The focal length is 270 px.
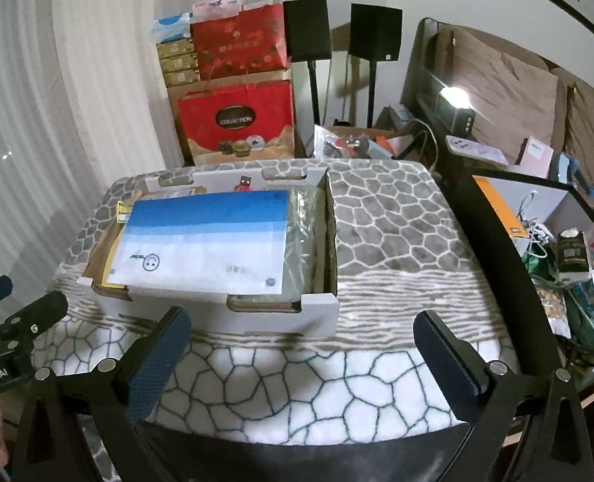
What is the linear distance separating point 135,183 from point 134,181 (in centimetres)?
1.2

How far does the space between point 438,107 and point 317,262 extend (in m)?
0.669

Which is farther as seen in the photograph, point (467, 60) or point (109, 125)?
point (467, 60)

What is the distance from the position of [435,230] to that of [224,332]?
268 millimetres

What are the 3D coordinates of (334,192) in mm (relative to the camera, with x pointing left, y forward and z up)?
(-52, 367, 67)

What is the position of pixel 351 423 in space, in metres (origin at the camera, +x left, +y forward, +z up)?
(-0.040, 0.166, -0.138)

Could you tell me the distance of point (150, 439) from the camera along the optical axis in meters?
0.154

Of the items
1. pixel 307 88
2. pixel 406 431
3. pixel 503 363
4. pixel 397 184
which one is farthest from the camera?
pixel 307 88

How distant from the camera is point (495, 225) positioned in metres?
0.243

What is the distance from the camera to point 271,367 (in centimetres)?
20.4

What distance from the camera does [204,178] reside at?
1.004 ft

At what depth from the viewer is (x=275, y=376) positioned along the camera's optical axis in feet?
0.651

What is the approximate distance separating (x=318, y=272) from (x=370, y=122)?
3.192ft

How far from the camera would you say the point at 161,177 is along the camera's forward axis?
42.7 cm

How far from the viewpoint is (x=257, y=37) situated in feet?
1.919

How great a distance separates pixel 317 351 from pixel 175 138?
0.808 metres

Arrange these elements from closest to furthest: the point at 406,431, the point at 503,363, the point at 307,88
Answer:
the point at 503,363, the point at 406,431, the point at 307,88

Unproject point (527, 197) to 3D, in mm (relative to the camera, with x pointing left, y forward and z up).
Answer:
(-394, 330, 69)

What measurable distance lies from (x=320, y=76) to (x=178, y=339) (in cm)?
112.5

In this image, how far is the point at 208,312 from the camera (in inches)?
7.72

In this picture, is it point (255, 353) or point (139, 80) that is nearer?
point (255, 353)

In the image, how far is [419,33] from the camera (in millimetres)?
776

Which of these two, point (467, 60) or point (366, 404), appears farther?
point (467, 60)
